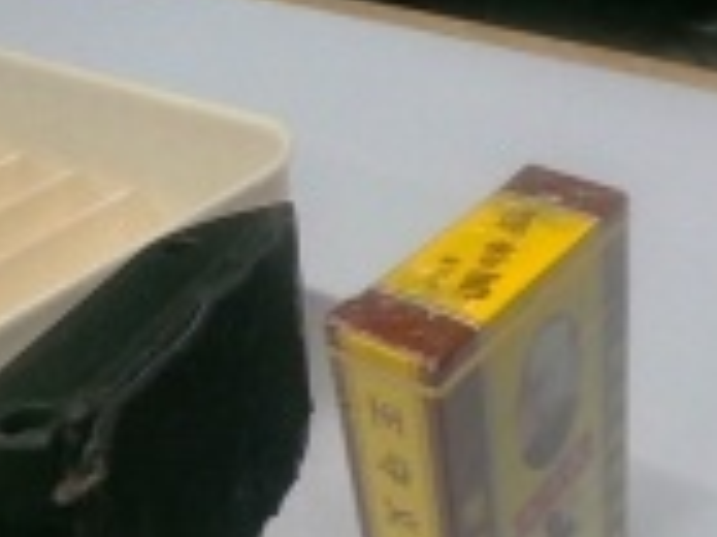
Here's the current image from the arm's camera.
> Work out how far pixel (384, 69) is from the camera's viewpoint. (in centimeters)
58
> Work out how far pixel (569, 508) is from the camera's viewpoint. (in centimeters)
23
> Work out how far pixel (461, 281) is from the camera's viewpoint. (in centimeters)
19
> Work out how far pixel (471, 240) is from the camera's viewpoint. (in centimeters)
20
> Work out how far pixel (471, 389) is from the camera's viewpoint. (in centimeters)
18
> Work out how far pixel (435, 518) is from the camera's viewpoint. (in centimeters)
19
